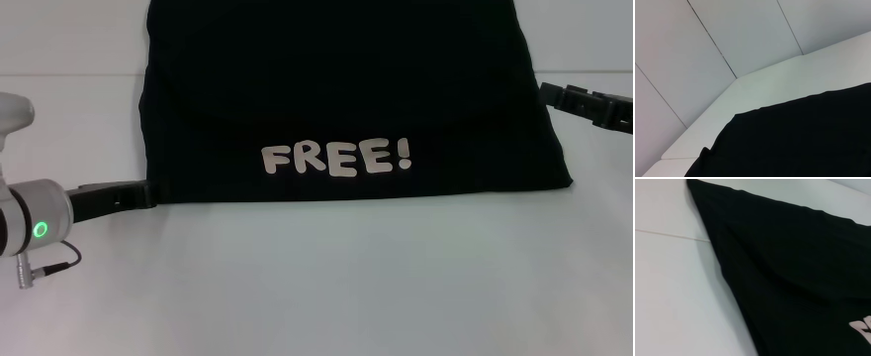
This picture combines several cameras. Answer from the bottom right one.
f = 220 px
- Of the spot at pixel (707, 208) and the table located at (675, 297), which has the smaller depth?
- The table located at (675, 297), it seems.
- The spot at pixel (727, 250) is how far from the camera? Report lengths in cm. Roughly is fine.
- Around 29 centimeters.
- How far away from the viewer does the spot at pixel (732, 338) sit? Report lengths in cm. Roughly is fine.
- 21 centimeters or so.
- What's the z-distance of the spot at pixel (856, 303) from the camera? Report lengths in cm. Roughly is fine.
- That's 31 centimeters.
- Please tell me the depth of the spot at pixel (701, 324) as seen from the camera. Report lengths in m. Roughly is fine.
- Somewhere near 0.20 meters.
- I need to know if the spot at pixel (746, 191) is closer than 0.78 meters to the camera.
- yes
